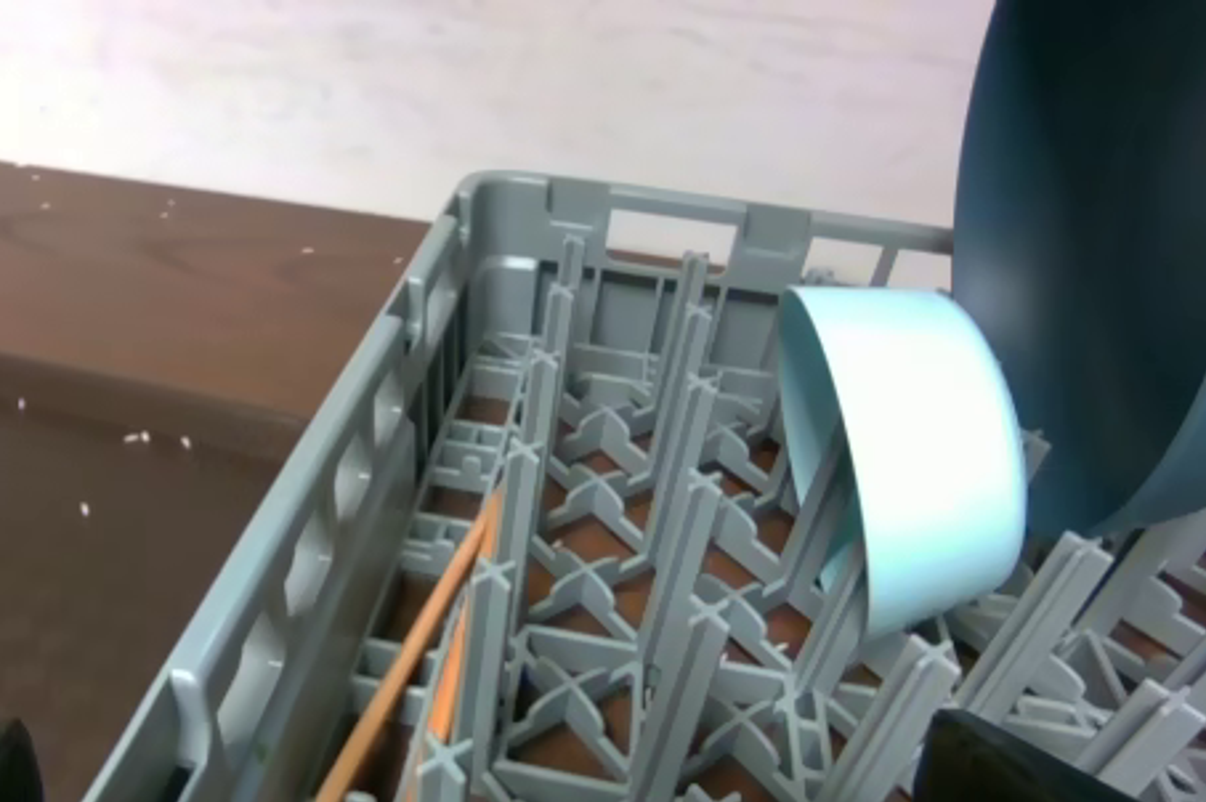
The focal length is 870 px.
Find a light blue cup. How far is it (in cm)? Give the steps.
Pixel: (891, 370)
Opposite edges: (868, 290), (942, 611)
Size in pixels = √((942 - 868)² + (611 - 290)²) = 329 px
Actual size ≈ 9.8 cm
Depth = focal length · actual size / size in pixels = 870 · 9.8 / 329 = 25.9 cm
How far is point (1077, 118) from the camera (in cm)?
30.7
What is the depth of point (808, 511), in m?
0.31
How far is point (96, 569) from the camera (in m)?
0.32
